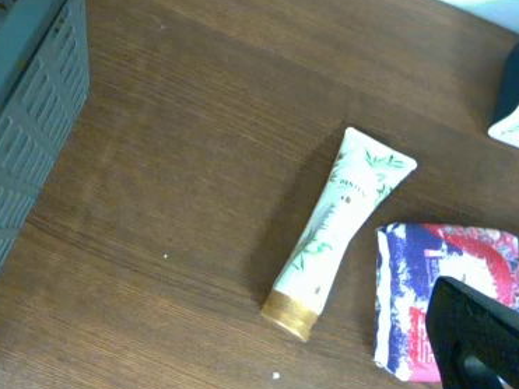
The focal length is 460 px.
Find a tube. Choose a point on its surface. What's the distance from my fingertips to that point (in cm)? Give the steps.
Where the fingertips would meet: pixel (202, 306), depth ≈ 9.5 cm
Tube: pixel (371, 167), depth ≈ 45.5 cm
Forward = object depth - fingertip depth = 45.5 - 9.5 = 36.0 cm
Right of the fingertips ≈ 16.5 cm
Down from the fingertips ≈ -1.2 cm
Straight-line distance = √(forward² + right² + down²) = √(36.0² + 16.5² + (-1.2)²) = 39.6 cm
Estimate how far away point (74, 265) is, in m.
0.435
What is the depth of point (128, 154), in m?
0.465
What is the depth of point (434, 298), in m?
0.093
